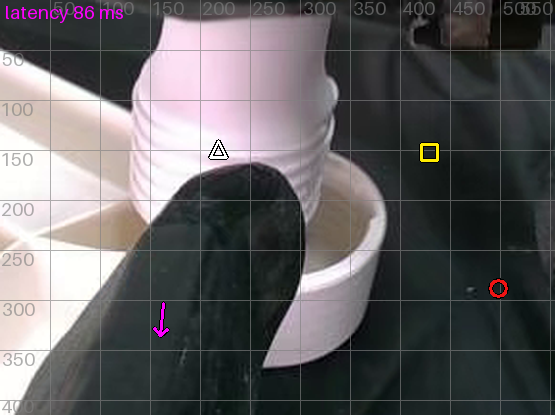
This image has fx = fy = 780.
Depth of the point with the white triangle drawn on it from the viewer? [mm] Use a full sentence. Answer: The point with the white triangle drawn on it has a depth from the camera of 169 mm.
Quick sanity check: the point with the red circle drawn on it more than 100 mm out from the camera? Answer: Yep.
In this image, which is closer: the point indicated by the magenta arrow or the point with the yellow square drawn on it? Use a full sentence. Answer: In this photo, of the point indicated by the magenta arrow and the point with the yellow square drawn on it, the one closer to the camera is the point indicated by the magenta arrow.
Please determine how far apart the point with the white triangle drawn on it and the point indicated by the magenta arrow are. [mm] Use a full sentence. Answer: The direct distance between the point with the white triangle drawn on it and the point indicated by the magenta arrow works out to 107 mm.
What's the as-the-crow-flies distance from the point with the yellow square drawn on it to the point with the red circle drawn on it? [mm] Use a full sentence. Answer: The straight-line distance between the point with the yellow square drawn on it and the point with the red circle drawn on it is 70 mm.
